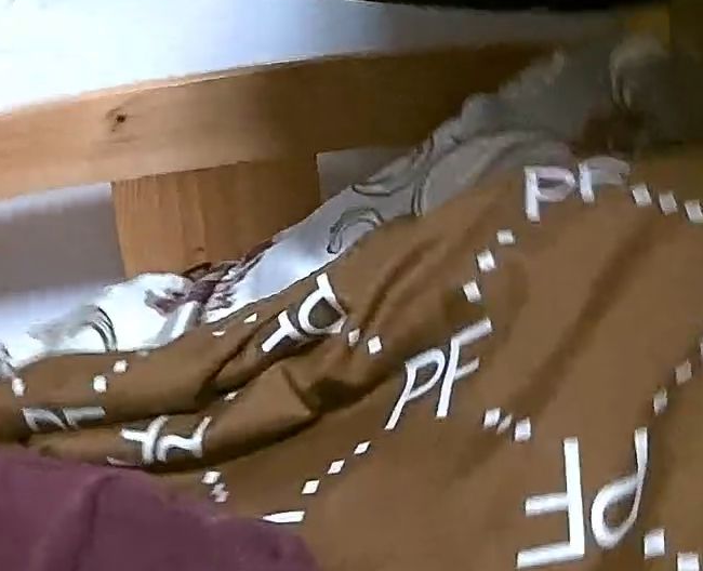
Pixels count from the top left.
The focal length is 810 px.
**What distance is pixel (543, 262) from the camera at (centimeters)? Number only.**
21.6

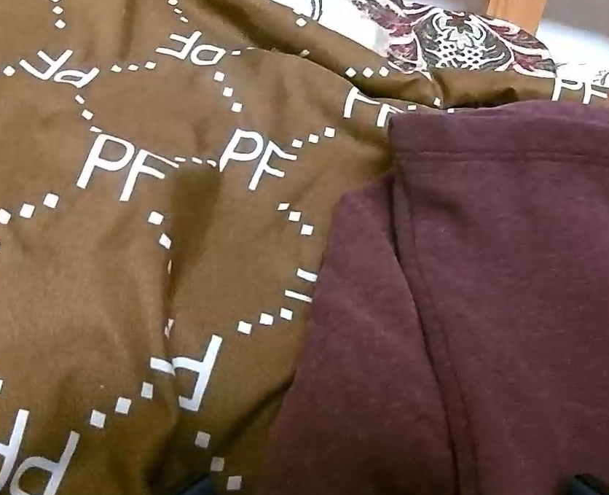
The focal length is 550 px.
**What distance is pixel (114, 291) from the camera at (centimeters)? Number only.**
16.2

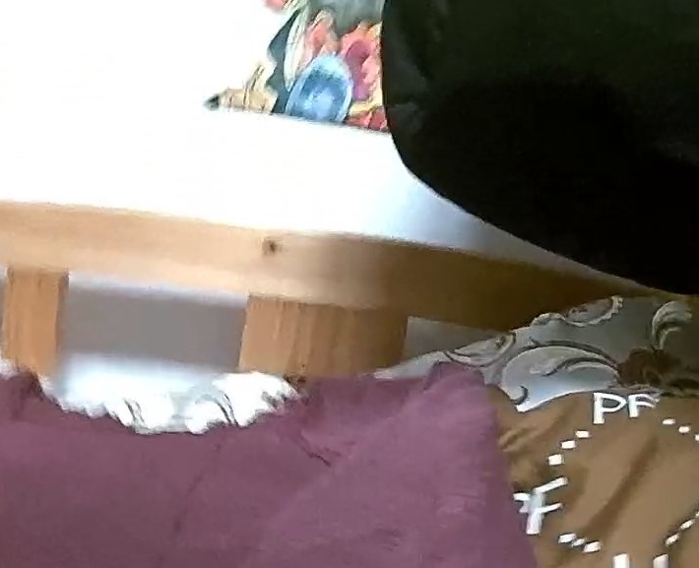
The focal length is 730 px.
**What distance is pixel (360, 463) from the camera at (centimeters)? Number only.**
32.1

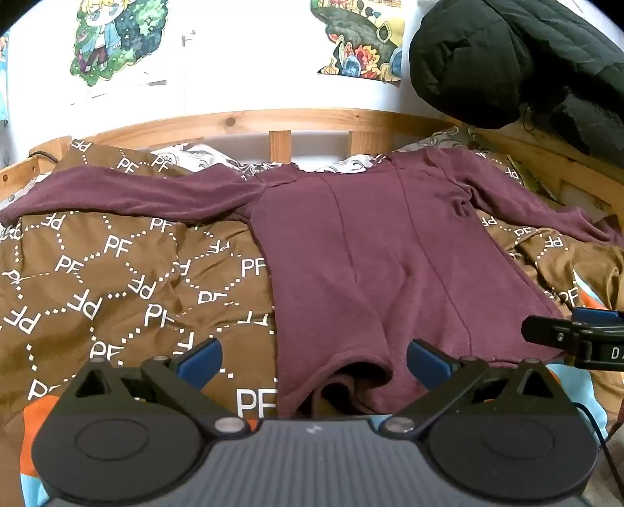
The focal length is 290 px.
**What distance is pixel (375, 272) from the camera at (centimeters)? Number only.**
35.6

